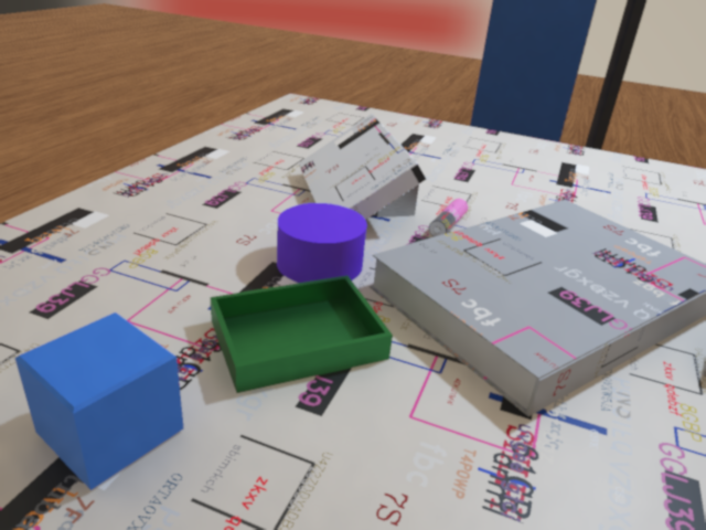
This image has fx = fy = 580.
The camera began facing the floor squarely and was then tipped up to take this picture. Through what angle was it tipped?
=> about 60°
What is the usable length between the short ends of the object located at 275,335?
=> about 3 inches
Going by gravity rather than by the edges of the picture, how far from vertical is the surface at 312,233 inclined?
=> about 90°
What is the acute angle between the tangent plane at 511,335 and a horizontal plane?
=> about 0°
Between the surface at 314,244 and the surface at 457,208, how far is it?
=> about 6 inches
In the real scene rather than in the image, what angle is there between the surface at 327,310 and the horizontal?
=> about 0°
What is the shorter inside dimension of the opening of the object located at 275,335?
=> about 2 inches
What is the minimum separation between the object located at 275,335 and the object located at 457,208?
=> about 4 inches
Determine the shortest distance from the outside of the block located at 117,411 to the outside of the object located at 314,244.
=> about 5 inches
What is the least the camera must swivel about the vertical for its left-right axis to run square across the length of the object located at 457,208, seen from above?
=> about 26°
